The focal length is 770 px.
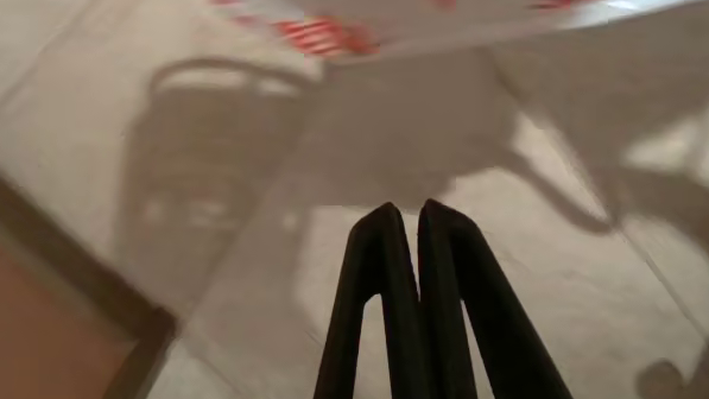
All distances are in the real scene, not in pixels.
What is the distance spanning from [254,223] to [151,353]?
0.117m

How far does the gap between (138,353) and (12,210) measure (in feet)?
0.400

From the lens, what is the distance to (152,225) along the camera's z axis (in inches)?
19.27

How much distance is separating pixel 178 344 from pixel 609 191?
30.3 centimetres

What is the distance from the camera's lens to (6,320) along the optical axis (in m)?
0.452

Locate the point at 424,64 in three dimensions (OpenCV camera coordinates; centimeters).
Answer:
(3.6, -7.2, 42.6)

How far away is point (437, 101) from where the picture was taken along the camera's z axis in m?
0.436

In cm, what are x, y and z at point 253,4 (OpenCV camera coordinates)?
(-5.4, -10.2, 41.6)

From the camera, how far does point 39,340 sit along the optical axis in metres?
0.461

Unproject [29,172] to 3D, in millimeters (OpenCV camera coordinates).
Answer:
(-204, -16, 480)

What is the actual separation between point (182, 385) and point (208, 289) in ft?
0.302

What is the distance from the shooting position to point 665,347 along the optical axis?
1.632 feet

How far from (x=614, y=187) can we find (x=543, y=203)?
0.041 m

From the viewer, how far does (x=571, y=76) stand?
42.2 centimetres

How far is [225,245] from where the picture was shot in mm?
493

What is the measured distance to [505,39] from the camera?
416mm

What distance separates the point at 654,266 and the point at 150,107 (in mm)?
316

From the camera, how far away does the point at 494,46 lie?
41.7cm
